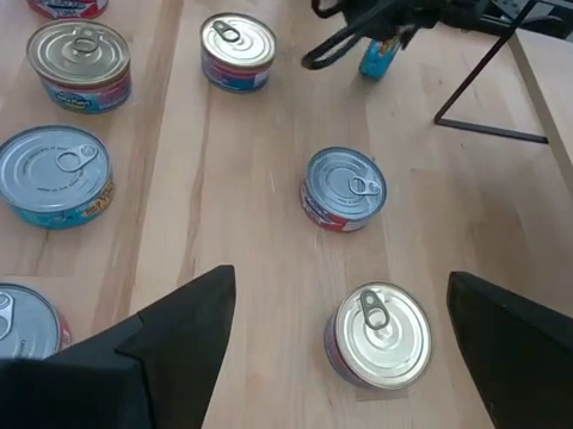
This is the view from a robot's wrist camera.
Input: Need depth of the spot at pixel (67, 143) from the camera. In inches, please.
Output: 13.2 in
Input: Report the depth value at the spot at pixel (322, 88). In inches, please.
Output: 19.0 in
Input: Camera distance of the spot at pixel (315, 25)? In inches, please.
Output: 21.2 in
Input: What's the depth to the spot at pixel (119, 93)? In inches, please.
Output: 15.3 in
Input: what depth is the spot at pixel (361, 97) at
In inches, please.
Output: 19.3 in
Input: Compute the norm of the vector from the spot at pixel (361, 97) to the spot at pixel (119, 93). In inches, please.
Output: 11.1 in
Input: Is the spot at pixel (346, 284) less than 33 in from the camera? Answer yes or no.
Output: yes
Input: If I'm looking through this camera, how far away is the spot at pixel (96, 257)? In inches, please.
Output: 12.9 in
